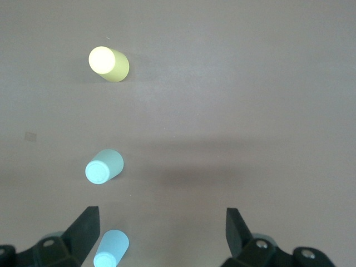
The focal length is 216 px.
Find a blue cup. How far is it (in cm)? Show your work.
Position in the image: (112, 248)
Endpoints: (98, 244), (123, 256)
Size in the image = sqrt((123 - 98)^2 + (256 - 244)^2) = 28 px
True size: about 6.8 cm
Depth = focal length * true size / size in the image = 216 * 6.8 / 28 = 52.5 cm
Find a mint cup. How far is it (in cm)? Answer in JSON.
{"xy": [103, 167], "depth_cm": 48.1}
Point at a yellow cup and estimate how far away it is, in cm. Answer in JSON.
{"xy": [108, 63], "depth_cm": 44.7}
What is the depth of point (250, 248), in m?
0.10
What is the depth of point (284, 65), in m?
0.52
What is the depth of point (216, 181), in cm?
56.7
